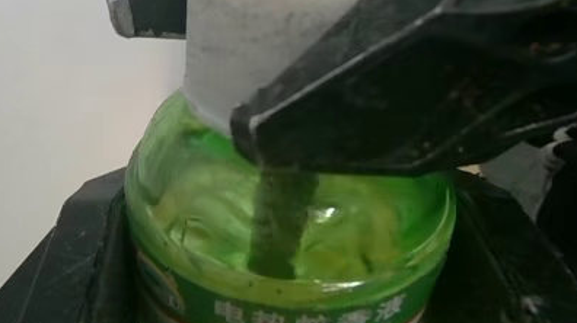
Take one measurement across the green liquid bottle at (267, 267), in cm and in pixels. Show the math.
True size ≈ 3.7 cm
Edges: (132, 226), (420, 314)
Size in the image = sqrt((420 - 132)^2 + (314 - 226)^2) = 301 px
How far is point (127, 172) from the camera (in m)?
0.08
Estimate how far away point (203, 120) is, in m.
0.07
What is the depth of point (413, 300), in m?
0.07
